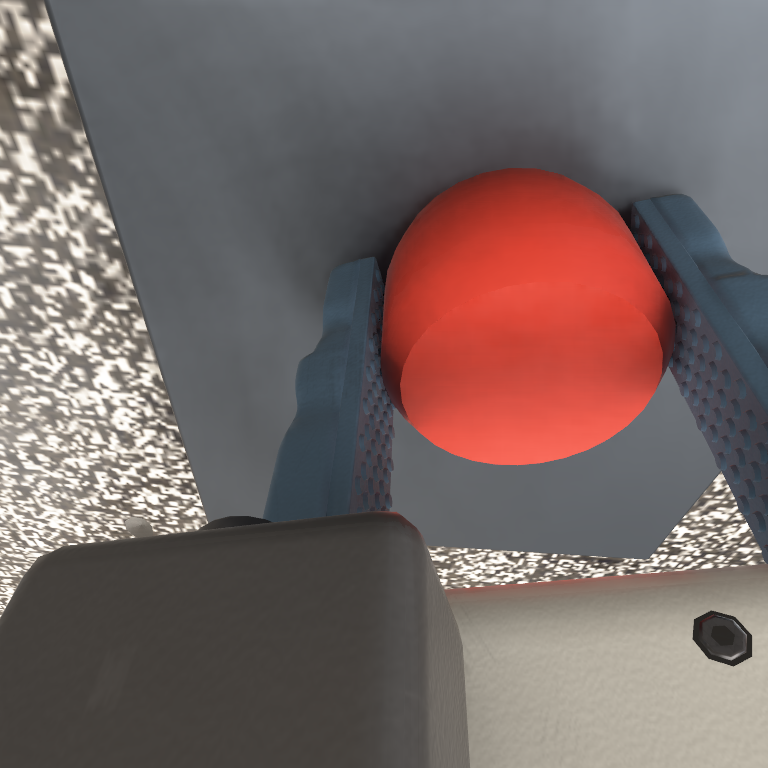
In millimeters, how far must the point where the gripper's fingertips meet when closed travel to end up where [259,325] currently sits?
36

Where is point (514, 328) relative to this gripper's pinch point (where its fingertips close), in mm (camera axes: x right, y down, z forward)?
(21, 13, -42)

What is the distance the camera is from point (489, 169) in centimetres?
11.3

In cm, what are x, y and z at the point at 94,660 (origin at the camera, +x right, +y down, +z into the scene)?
(-1.8, 1.7, 3.4)

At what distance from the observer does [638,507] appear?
0.197 metres

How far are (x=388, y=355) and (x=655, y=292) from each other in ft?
0.157

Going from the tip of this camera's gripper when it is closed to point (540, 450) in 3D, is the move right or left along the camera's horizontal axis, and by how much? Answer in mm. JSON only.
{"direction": "right", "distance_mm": 32}

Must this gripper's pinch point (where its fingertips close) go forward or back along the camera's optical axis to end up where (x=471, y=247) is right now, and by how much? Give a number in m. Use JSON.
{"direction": "back", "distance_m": 0.043}

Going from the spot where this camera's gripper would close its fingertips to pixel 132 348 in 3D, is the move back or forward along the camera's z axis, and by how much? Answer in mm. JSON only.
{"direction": "forward", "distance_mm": 36}

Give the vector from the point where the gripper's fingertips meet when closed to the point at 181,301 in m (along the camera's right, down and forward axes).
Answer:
(-0.053, 0.002, 0.005)

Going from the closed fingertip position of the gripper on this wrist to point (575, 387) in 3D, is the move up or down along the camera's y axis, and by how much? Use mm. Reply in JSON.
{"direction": "down", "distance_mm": 23}

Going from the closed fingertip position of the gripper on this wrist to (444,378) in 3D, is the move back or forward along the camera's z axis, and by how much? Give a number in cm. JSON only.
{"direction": "back", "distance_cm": 3.3}

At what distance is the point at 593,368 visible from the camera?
98 millimetres

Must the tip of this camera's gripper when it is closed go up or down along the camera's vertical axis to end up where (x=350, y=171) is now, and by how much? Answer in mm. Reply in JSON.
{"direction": "up", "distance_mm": 22}

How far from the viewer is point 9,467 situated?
0.218 m

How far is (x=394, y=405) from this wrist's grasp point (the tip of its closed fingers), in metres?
0.033

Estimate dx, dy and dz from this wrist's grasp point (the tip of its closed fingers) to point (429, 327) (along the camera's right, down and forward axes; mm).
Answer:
(6, 13, -41)

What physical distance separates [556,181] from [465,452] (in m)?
0.057

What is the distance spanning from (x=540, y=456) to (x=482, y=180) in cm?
5.8

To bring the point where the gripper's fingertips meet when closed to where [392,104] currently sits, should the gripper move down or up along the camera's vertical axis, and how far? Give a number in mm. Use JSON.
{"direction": "up", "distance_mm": 31}
